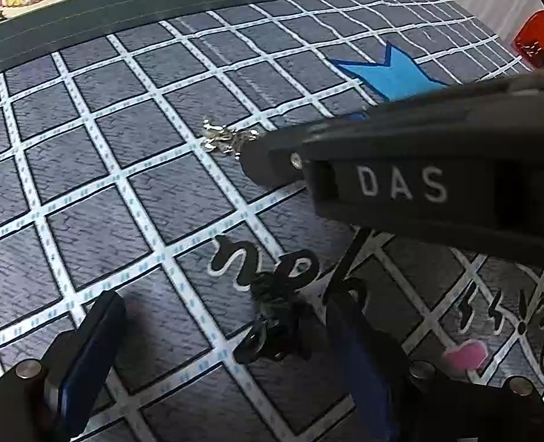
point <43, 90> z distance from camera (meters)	0.16
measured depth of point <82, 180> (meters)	0.14
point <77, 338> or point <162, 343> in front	point <77, 338>
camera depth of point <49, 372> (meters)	0.07
